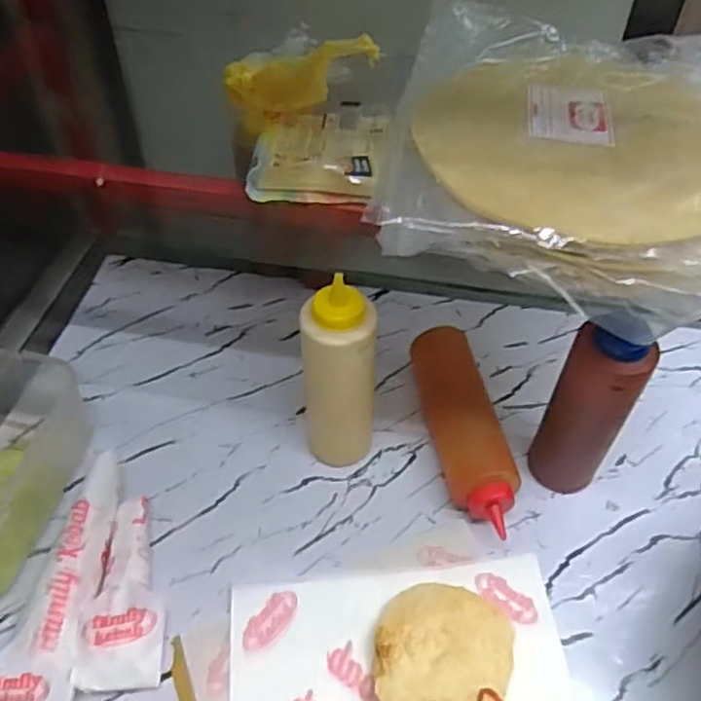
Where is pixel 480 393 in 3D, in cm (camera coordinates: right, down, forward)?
(12.0, 4.0, 60.8)

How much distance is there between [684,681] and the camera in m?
0.482

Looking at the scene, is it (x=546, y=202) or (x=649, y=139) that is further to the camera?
(x=649, y=139)

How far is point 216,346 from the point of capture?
703mm

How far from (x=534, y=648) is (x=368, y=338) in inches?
10.41

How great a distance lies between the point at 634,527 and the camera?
1.853ft

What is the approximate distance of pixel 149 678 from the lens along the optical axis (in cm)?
47.4

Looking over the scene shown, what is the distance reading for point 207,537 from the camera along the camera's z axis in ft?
1.813

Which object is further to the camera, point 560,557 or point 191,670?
point 560,557

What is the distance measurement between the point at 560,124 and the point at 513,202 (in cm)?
9.7

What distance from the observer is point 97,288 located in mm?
742

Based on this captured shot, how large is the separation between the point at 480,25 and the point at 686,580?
46.7cm

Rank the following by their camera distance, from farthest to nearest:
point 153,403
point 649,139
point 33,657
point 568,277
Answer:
point 153,403
point 33,657
point 649,139
point 568,277

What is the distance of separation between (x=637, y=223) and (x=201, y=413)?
43.7 cm

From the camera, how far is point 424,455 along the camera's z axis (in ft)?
2.006

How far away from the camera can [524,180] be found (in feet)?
1.268

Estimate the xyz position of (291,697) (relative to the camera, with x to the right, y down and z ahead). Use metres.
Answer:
(-0.042, 0.248, 0.470)

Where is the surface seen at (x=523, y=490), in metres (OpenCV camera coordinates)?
(0.154, 0.124, 0.585)

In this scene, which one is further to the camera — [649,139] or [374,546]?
[374,546]

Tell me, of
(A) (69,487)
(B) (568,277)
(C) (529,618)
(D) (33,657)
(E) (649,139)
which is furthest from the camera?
(A) (69,487)

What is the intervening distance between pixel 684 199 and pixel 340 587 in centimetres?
37.2

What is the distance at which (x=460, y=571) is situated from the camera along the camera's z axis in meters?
0.531

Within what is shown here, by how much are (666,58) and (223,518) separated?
0.503 metres
